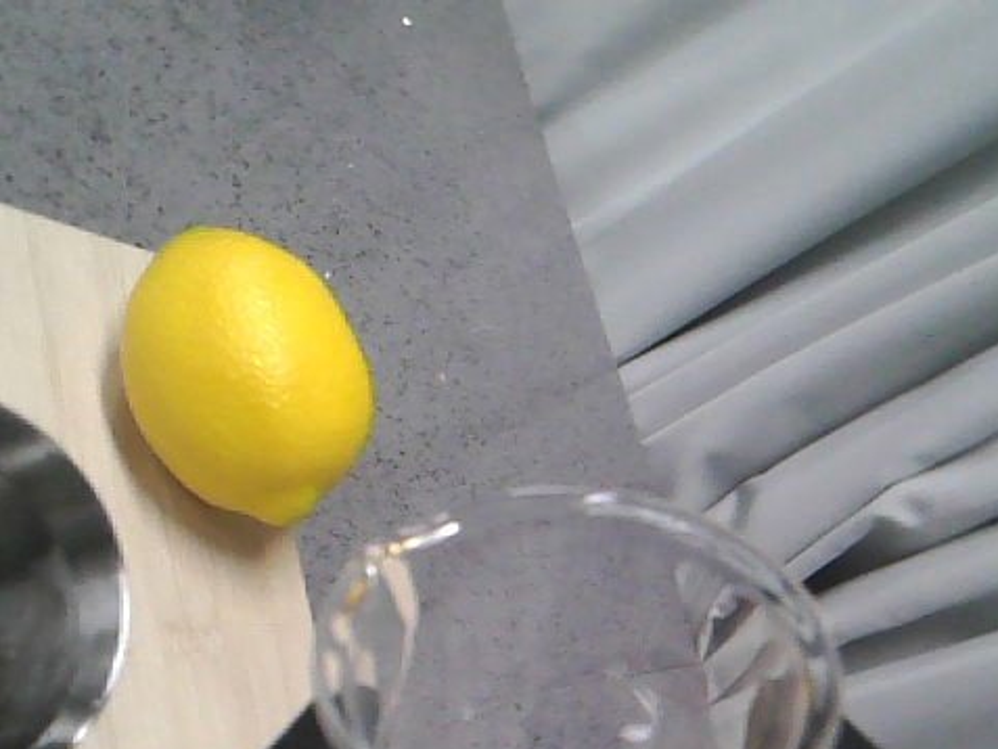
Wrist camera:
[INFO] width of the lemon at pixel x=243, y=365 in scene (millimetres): 77
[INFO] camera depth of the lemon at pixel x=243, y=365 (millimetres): 275
